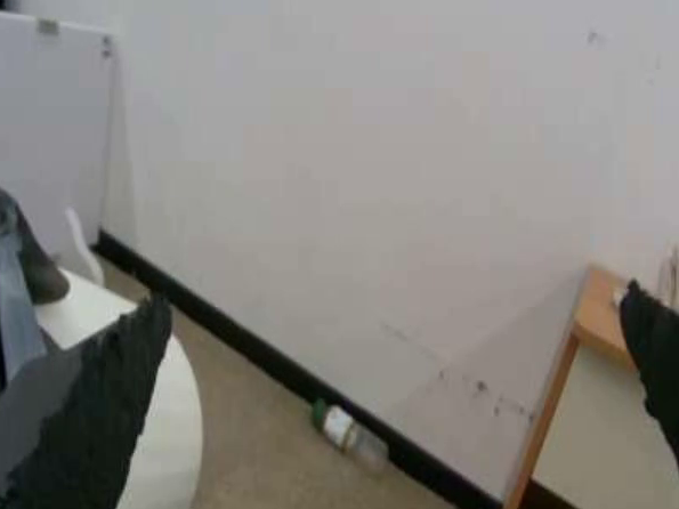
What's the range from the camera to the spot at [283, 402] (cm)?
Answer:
about 116.9 cm
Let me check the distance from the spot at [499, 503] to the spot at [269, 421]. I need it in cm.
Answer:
about 46.1 cm
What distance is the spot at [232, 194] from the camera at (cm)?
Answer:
about 122.7 cm
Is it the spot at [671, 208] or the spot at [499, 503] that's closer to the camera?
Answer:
the spot at [671, 208]
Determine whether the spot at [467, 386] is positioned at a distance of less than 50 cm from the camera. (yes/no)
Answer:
no
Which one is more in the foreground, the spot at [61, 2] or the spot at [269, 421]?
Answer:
the spot at [269, 421]
